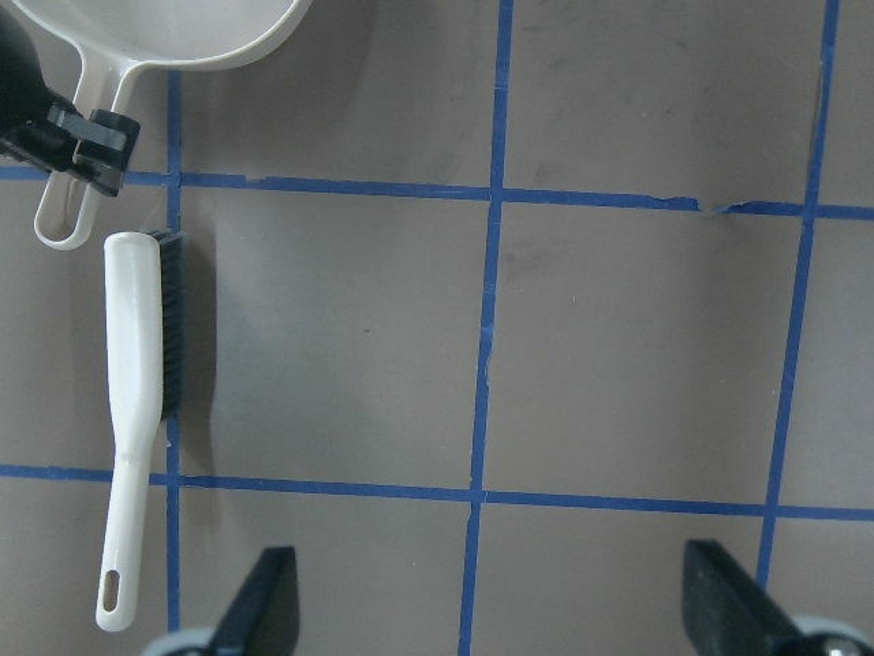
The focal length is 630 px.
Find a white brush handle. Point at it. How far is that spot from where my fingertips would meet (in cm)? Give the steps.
Where the fingertips would meet: at (487, 561), depth ≈ 16.0 cm
White brush handle: at (134, 340), depth ≈ 43.9 cm
Forward = object depth - fingertip depth = 43.9 - 16.0 = 27.9 cm
Right of the fingertips ≈ -22.7 cm
Down from the fingertips ≈ -4.8 cm
Straight-line distance = sqrt(forward^2 + right^2 + down^2) = sqrt(27.9^2 + (-22.7)^2 + (-4.8)^2) = 36.3 cm
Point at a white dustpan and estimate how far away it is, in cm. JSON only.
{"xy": [123, 37], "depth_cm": 46.4}
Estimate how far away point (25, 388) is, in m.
0.502
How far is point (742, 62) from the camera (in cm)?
46.2
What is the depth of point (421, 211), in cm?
47.9
